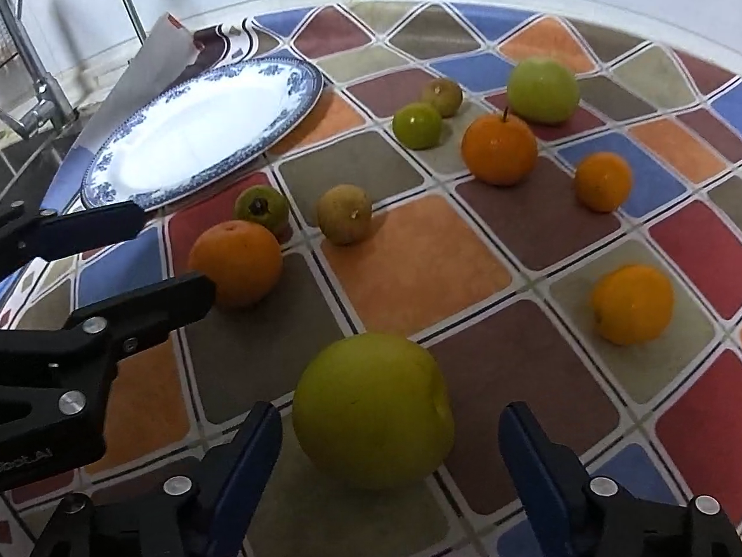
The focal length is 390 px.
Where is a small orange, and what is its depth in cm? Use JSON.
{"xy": [237, 255], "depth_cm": 15.1}
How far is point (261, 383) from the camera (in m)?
0.153
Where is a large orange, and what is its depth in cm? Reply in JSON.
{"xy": [499, 143], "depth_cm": 18.1}
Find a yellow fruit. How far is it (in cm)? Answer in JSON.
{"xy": [633, 301], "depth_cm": 13.0}
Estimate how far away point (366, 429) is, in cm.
10.0
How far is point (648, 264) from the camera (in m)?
0.168
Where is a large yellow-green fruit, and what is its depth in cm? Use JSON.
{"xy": [371, 412], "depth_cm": 10.0}
